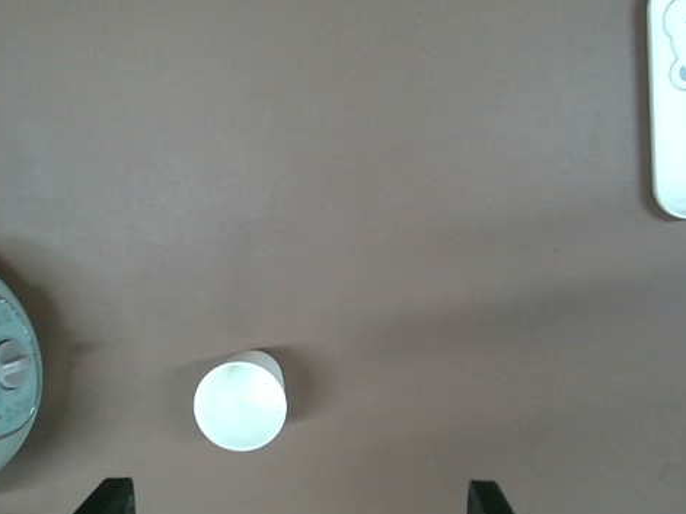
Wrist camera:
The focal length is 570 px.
[request] For a 2 inches opening, is the white cup at (239, 404) narrow enough?
[reply] no
[request] Tell me the distance from the viewpoint to the white cup at (239, 404). Reply in plain English.
[reply] 18.8 inches or so.
